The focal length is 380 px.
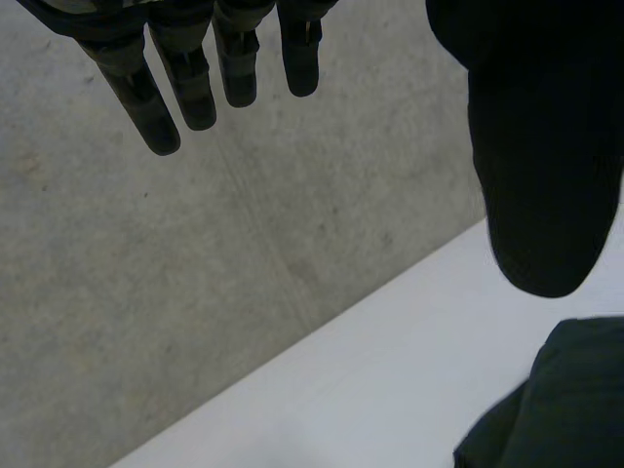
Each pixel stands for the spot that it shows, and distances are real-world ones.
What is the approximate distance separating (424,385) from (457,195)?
475 mm

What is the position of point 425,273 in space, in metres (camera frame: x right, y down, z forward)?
(0.204, 0.066, 0.692)

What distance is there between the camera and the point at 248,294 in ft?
2.003

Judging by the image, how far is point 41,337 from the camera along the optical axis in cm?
49.3

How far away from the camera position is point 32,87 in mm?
491

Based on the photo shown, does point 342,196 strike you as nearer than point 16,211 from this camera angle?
No

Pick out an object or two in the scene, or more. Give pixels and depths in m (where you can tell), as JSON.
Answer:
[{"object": "table", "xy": [370, 391], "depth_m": 0.475}, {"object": "shorts", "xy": [561, 400]}]

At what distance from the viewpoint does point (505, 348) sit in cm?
44.6

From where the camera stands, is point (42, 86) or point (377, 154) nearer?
point (42, 86)

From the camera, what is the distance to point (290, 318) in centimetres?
64.1

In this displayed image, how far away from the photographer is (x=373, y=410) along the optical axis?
0.445 metres

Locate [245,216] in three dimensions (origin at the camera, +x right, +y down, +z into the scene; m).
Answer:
(-0.108, -0.032, 0.610)

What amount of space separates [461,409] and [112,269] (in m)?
0.475

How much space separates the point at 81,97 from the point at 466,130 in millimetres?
710

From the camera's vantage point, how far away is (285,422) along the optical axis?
1.595 ft

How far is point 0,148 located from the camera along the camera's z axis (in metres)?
0.477

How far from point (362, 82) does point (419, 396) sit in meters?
0.541
